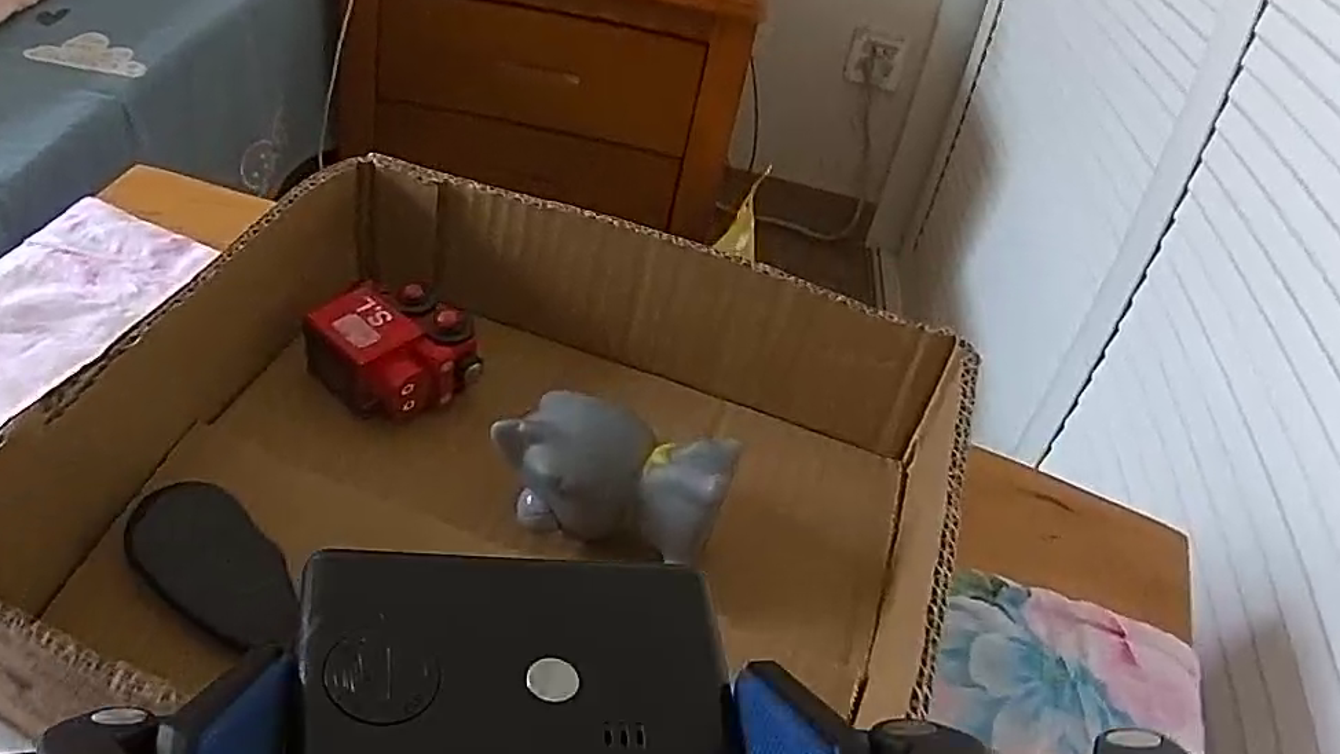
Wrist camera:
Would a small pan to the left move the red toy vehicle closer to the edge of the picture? No
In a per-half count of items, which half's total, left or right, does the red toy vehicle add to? Left
